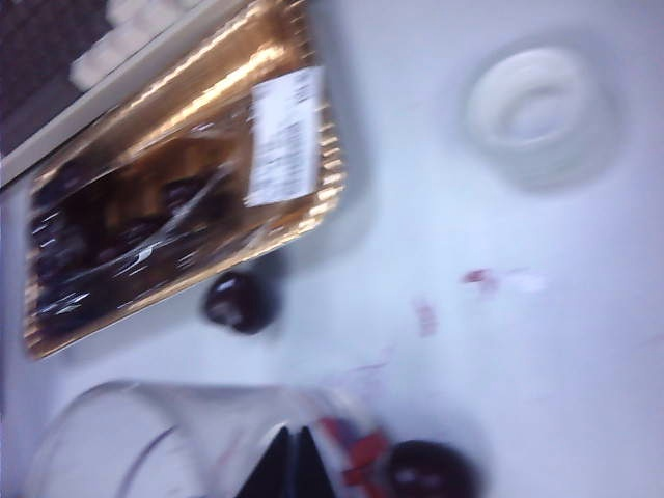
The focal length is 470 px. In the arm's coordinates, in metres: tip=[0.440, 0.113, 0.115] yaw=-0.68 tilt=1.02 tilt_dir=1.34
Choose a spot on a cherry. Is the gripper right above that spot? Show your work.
Cherry: pixel (431, 472)
Spot straight below the gripper: (454, 425)
Gap right in the image ≈ -0.001 m
Gap up in the image ≈ -0.013 m
Image right, in the arm's axes = (cos(yaw), sin(yaw)) = (cos(-0.68), sin(-0.68)) = (0.778, -0.629)
Image up, in the arm's axes = (-sin(yaw), cos(yaw)) = (0.629, 0.778)
Move = gap right · image right + gap up · image up = -0.001 · (0.778, -0.629) + (-0.013) · (0.629, 0.778) = (-0.009, -0.009) m
New position = tip + move = (0.440, 0.113) + (-0.009, -0.009) = (0.431, 0.104) m
Distance to move = √((-0.009)² + (-0.009)²) = 0.013 m
Lined up (within 0.02 m)? 0.013 < 0.02, so yes
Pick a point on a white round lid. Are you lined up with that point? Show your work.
White round lid: pixel (540, 109)
Spot straight below the gripper: (454, 425)
Gap right in the image ≈ 0.040 m
Gap up in the image ≈ 0.107 m
Image right, in the arm's axes = (cos(yaw), sin(yaw)) = (cos(-0.68), sin(-0.68)) = (0.778, -0.629)
Image up, in the arm's axes = (-sin(yaw), cos(yaw)) = (0.629, 0.778)
Move = gap right · image right + gap up · image up = 0.040 · (0.778, -0.629) + 0.107 · (0.629, 0.778) = (0.098, 0.058) m
New position = tip + move = (0.440, 0.113) + (0.098, 0.058) = (0.538, 0.171) m
Distance to move = √(0.098² + 0.058²) = 0.114 m
Lined up (within 0.02 m)? 0.114 ≥ 0.02, so no
